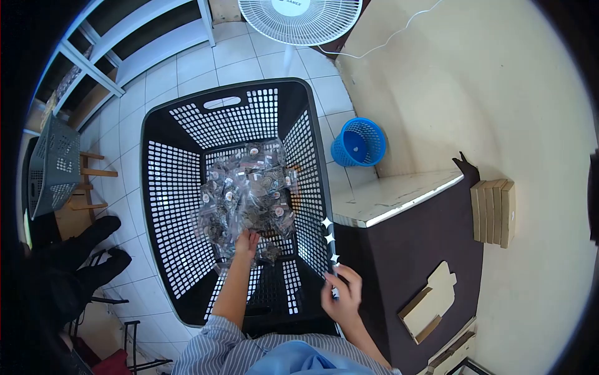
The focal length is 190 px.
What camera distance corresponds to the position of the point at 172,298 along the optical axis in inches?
13.02

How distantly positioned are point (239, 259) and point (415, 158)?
0.906 m

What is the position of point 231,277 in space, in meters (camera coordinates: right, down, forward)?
(-0.171, 0.174, 0.369)

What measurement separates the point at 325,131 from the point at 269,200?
0.778m

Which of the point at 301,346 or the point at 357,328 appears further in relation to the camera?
the point at 357,328

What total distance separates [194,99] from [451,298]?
101.8 centimetres

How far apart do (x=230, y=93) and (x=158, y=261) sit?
1.414ft

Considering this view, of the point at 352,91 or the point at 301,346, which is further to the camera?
the point at 352,91

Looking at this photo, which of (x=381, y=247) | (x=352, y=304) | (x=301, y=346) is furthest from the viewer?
(x=381, y=247)

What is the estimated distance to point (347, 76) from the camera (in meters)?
1.126

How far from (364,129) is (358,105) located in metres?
0.267

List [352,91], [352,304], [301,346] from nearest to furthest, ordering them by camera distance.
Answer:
[301,346] → [352,304] → [352,91]

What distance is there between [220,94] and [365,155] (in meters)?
0.985

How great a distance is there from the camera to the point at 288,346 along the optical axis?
20.5 cm

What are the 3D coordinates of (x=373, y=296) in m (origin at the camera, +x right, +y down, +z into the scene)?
(0.170, 0.266, 0.447)

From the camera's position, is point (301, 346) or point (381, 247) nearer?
point (301, 346)

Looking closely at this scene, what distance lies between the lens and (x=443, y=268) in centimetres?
47.4

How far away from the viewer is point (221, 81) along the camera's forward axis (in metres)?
1.043

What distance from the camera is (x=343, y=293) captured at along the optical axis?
0.928ft

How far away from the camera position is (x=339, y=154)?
106.9cm

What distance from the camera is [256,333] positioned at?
368 millimetres

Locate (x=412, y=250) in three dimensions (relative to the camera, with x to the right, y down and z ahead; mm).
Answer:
(268, 139, 438)

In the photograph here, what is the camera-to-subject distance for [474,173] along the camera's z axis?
1.654 feet
